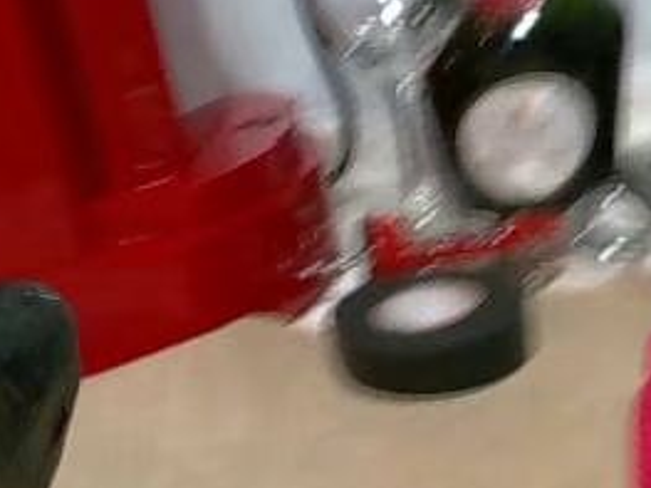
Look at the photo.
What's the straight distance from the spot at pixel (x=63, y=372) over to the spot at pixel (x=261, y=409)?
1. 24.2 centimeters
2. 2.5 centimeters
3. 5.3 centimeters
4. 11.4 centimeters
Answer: 1.
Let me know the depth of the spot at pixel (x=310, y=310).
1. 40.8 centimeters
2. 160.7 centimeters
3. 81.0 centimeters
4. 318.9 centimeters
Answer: 1.
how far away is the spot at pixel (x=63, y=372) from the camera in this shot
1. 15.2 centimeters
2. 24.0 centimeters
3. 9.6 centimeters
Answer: 3.
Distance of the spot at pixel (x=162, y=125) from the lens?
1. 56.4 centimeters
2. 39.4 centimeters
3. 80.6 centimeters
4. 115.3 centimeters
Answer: 2.
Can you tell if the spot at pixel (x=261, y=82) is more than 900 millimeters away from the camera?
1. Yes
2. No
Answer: 2.
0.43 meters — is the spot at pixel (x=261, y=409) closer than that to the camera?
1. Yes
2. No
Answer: 1.
